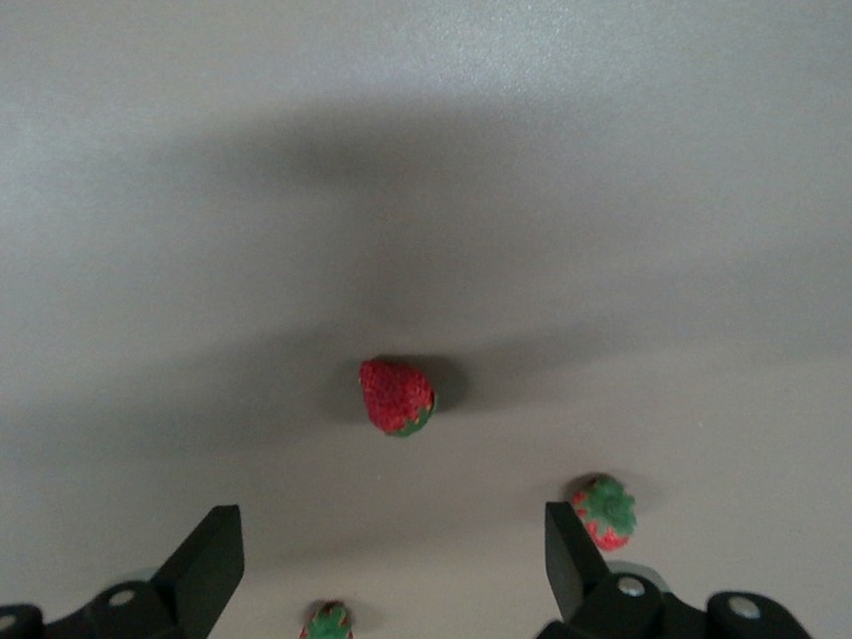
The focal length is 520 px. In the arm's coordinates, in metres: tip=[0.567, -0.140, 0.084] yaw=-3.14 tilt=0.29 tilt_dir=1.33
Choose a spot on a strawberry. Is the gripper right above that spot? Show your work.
Strawberry: pixel (397, 392)
Going straight down, the gripper lands at: (415, 387)
Error right in the picture ≈ -0.008 m
Error up in the picture ≈ -0.001 m
Picture right, in the arm's axes = (cos(yaw), sin(yaw)) = (cos(-3.14), sin(-3.14)) = (-1.000, -0.002)
Picture up, in the arm's axes = (-sin(yaw), cos(yaw)) = (0.002, -1.000)
Move = error right · picture right + error up · picture up = -0.008 · (-1.000, -0.002) + (-0.001) · (0.002, -1.000) = (0.008, 0.001) m
Target = tip + move = (0.567, -0.140) + (0.008, 0.001) = (0.575, -0.139) m
Distance to move = √(0.008² + 0.001²) = 0.008 m
Lined up (within 0.02 m)? 0.008 < 0.02, so yes
